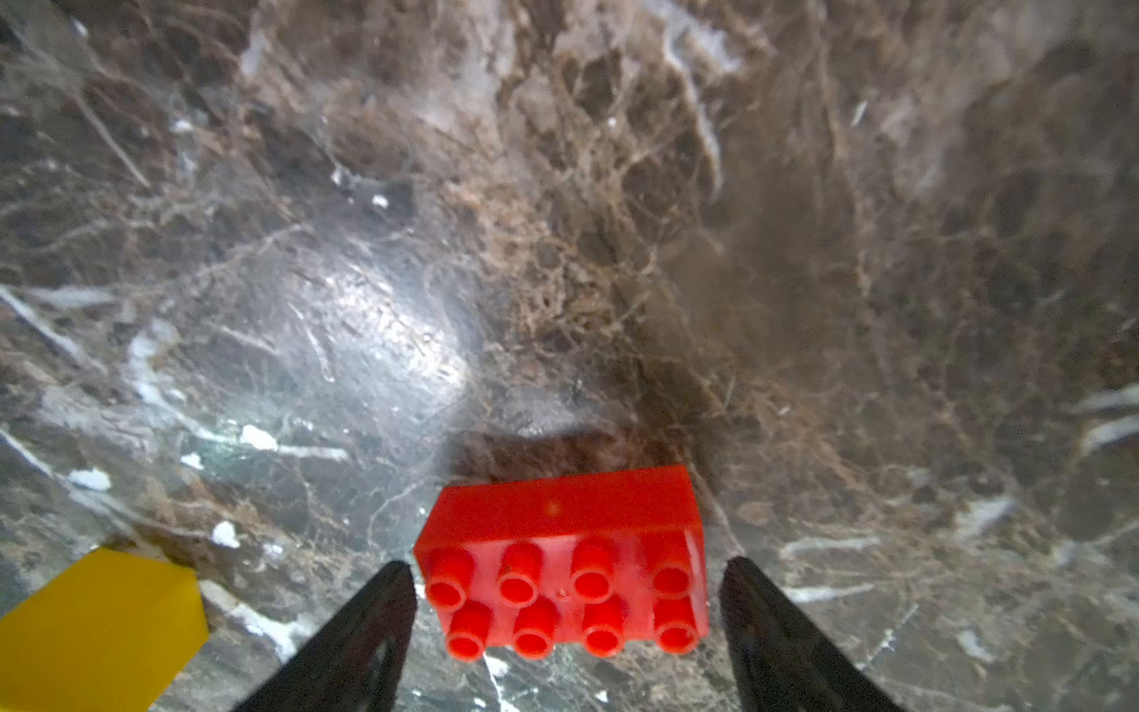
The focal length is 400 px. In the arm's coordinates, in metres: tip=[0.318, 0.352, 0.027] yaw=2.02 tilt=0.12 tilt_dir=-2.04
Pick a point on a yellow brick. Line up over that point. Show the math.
Yellow brick: pixel (101, 639)
Where the gripper would land: (570, 581)
Gap right in the picture ≈ -0.127 m
Gap up in the picture ≈ -0.026 m
Picture right, in the arm's axes = (cos(yaw), sin(yaw)) = (cos(2.02), sin(2.02)) = (-0.434, 0.901)
Picture up, in the arm's axes = (-sin(yaw), cos(yaw)) = (-0.901, -0.434)
Move = gap right × picture right + gap up × picture up = -0.127 × (-0.434, 0.901) + (-0.026) × (-0.901, -0.434) = (0.079, -0.103) m
New position = tip + move = (0.318, 0.352) + (0.079, -0.103) = (0.397, 0.249) m
Distance to move = √(0.079² + (-0.103)²) = 0.130 m
Lined up already (within 0.02 m)? 0.130 ≥ 0.02, so no
